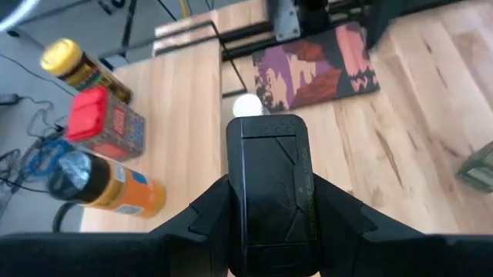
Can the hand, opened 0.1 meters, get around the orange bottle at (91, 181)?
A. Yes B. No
A. Yes
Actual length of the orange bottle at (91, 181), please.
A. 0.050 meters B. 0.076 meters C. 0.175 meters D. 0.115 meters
D. 0.115 meters
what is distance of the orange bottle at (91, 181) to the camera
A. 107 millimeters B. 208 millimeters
B. 208 millimeters
